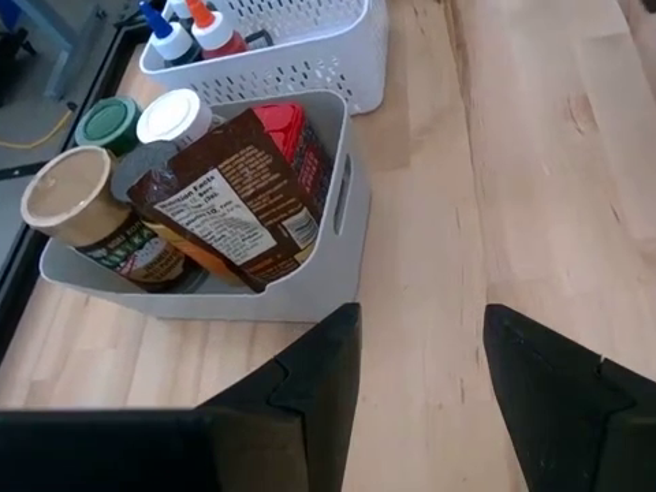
(1) How far in front of the tool tip does the brown packet at 224,196 sit along the gripper's pointing direction, ignoring sideways offset, in cm? Just the number.
Solution: 14.7
(2) The white bin at 297,299: how far in front of the fingers, along the direction the hand points, in cm? Just the number.
Solution: 13.4
(3) What's the lateral misalignment of the white bin at 297,299 relative to the jaws, in cm?
Solution: 6.1 left
(4) is the gripper right of the orange dropper bottle
Return a boolean.
Solution: true
(5) How far is the orange dropper bottle beyond where the jaws currently end, along the gripper axis, in cm? Just the number.
Solution: 27.4
(6) How far do I shift left or right to line up with the brown packet at 224,196, in cm?
Solution: 10.1 left
(7) In this wrist-cam shot, should you move up or down to point straight at the orange dropper bottle?
Solution: up
